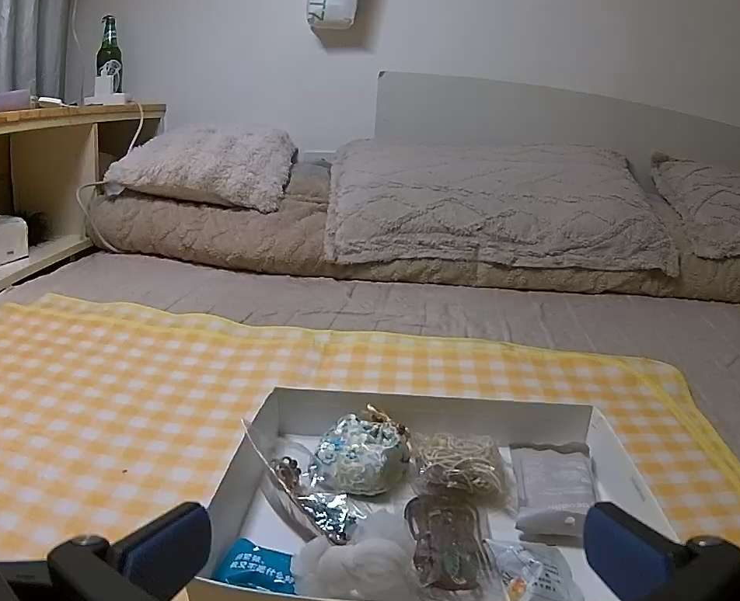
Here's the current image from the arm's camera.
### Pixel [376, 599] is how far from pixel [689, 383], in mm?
581 mm

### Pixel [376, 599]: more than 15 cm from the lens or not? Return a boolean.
True

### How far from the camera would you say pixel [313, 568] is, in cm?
33 cm

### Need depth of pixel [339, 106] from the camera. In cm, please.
141 cm

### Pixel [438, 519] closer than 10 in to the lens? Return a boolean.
False

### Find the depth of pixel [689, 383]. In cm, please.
69 cm

